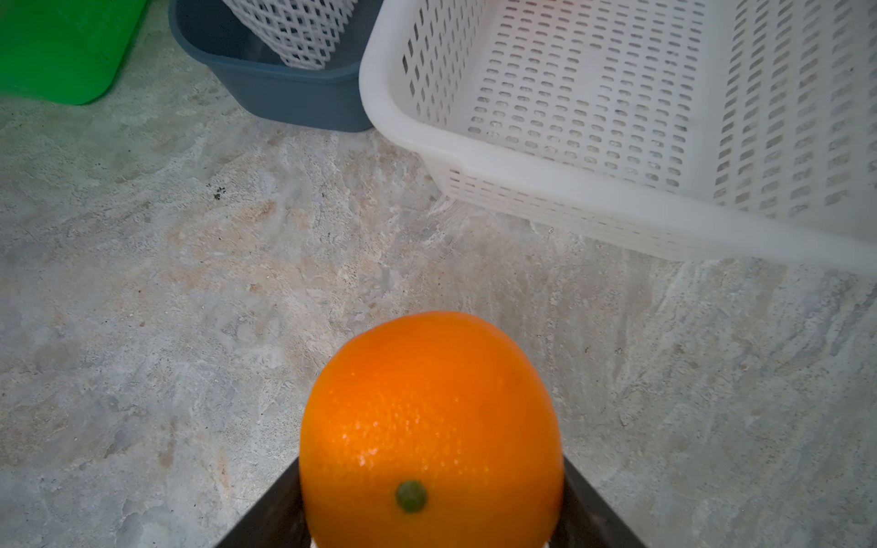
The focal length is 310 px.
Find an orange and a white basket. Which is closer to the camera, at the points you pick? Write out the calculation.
Orange: pixel (430, 419), depth ≈ 6.7 cm
White basket: pixel (604, 118), depth ≈ 25.4 cm
Comparison: 6.7 < 25.4
Answer: orange
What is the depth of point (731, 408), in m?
0.21
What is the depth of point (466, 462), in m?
0.07
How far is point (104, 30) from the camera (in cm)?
26.6
